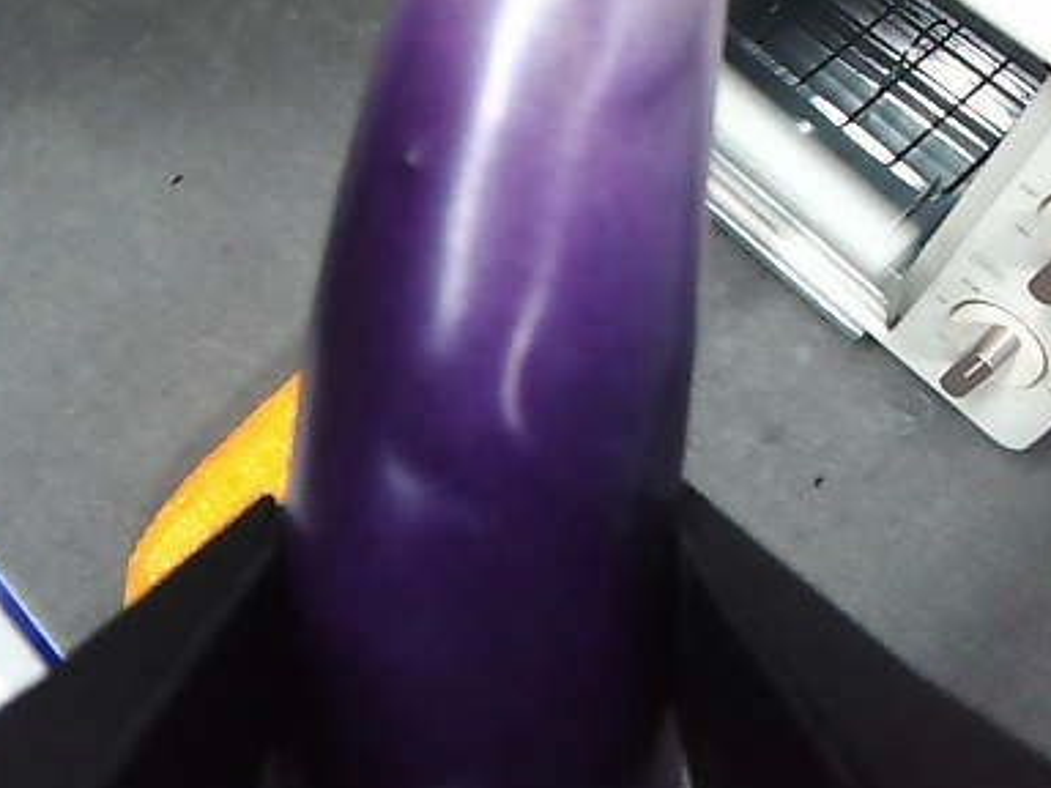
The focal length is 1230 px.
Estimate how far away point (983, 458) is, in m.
0.499
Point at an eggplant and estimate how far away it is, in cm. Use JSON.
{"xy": [504, 313], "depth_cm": 9.3}
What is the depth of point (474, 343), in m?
0.092
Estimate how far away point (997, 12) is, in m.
0.350
